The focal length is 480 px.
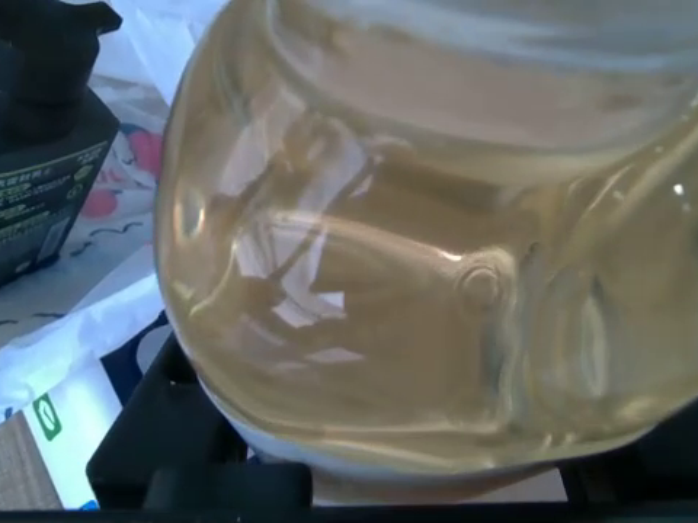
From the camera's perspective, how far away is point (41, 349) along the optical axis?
5.81 inches

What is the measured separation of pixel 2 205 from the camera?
0.528ft

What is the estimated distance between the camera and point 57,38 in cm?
13.8

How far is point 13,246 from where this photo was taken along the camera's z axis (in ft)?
0.614

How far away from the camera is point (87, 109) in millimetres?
167

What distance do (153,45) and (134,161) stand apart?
0.261 ft

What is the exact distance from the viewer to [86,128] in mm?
166

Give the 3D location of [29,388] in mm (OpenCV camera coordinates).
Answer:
(-101, 40, 147)

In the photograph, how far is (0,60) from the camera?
0.134 m

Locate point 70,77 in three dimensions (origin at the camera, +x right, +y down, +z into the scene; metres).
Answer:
(-0.086, -0.057, 0.144)

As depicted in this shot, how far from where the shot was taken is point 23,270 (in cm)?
21.0

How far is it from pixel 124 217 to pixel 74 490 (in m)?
0.147

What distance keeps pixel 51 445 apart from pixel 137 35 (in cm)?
25.5

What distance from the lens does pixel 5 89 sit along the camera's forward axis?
0.454ft

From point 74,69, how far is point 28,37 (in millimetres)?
14

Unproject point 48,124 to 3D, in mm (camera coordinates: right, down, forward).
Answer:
(-97, -45, 151)

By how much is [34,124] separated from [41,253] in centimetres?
8.3
